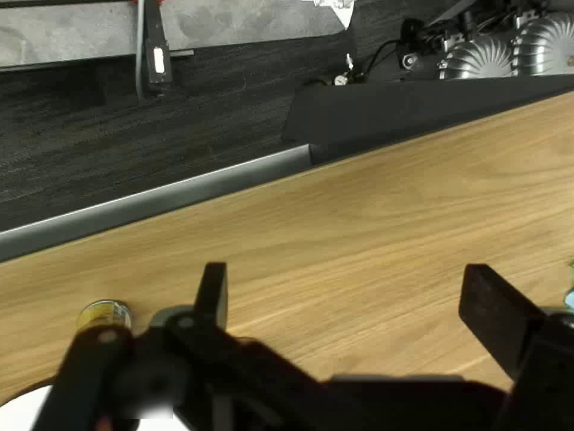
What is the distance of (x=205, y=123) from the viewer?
140.0 centimetres

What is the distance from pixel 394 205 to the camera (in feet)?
1.450

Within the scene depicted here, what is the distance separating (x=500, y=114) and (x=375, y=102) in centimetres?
58.8

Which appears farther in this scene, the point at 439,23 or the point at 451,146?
the point at 439,23

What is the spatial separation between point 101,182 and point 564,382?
1400mm

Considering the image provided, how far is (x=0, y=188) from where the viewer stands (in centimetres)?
124.0

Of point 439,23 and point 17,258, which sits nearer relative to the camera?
point 17,258

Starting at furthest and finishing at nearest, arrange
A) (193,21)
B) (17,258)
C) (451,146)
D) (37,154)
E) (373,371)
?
(37,154)
(373,371)
(451,146)
(193,21)
(17,258)

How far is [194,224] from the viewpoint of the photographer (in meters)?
0.378

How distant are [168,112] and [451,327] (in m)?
1.105

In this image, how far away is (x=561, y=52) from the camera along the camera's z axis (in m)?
1.025

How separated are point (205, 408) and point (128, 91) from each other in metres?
1.348

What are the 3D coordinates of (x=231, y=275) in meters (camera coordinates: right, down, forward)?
(-0.051, 0.056, 0.402)

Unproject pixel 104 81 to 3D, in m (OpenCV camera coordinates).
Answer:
(-0.538, -0.395, 1.270)

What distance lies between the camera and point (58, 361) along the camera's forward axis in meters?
0.367

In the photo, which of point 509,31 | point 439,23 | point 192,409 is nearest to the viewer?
point 192,409

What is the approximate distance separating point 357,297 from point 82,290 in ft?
0.863

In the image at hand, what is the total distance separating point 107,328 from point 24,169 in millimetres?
1366

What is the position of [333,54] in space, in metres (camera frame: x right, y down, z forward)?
(0.154, -0.539, 1.487)

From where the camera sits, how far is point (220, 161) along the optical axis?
4.746ft

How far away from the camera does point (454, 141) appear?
446mm

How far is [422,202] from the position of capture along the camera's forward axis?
0.452 meters
